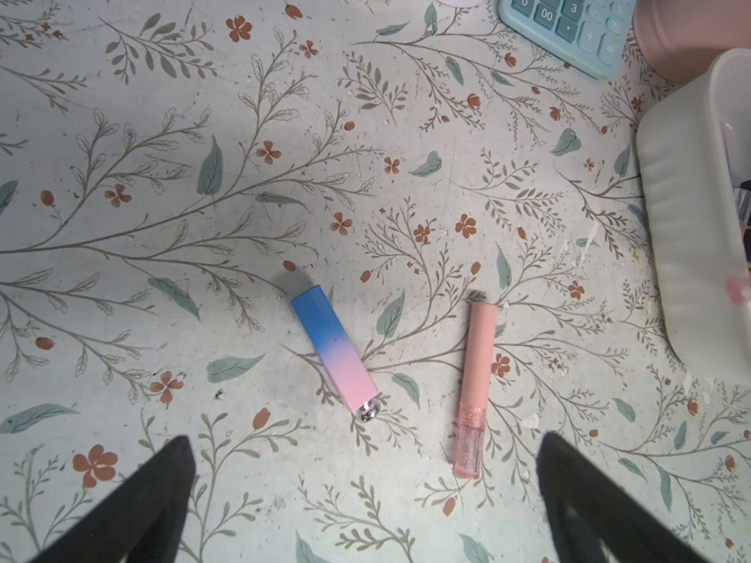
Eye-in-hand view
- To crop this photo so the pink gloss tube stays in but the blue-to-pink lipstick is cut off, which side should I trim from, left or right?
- left
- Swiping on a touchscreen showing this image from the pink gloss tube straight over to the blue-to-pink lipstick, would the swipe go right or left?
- left
